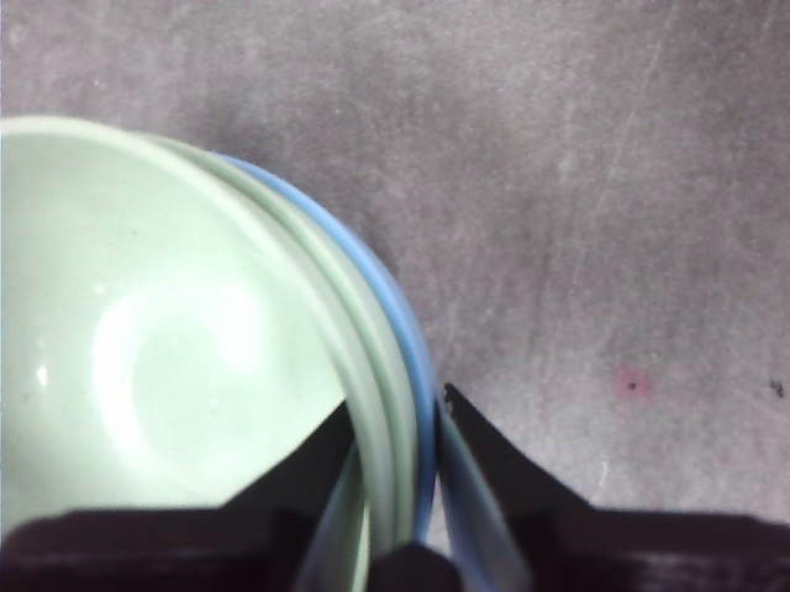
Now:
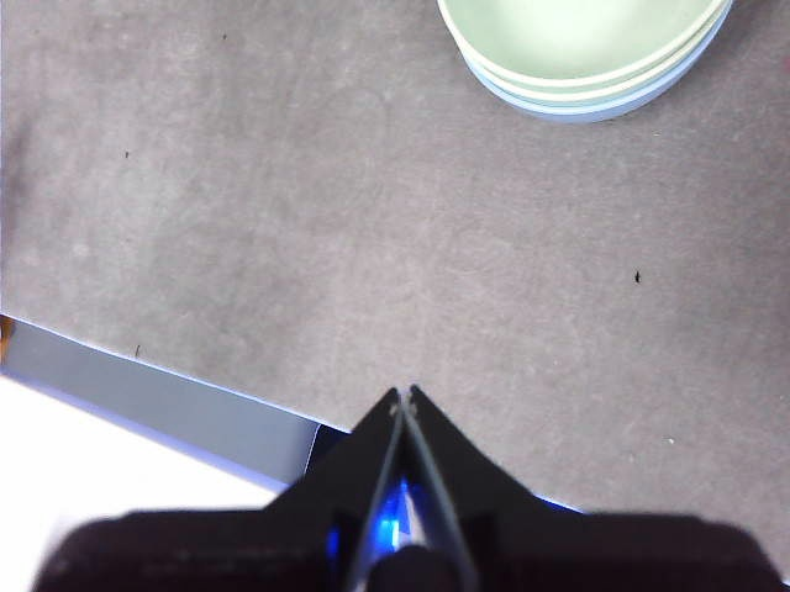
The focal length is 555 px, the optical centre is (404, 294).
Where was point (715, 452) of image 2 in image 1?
out of view
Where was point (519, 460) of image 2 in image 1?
out of view
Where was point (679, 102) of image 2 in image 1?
hidden
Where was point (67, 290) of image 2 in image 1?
out of view
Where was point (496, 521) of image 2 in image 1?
on the gripper
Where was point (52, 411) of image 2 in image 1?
out of view
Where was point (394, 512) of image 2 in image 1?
on the gripper
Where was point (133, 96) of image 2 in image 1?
out of view
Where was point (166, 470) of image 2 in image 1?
out of view
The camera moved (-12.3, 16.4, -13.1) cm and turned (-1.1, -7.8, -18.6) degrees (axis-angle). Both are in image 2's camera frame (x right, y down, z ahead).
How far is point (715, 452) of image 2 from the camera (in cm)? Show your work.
Same point in image 1: out of view, so can't triangulate
Depth ≈ 27.9 cm
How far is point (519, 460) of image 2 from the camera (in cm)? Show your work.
Same point in image 1: out of view, so can't triangulate
Depth ≈ 31.2 cm
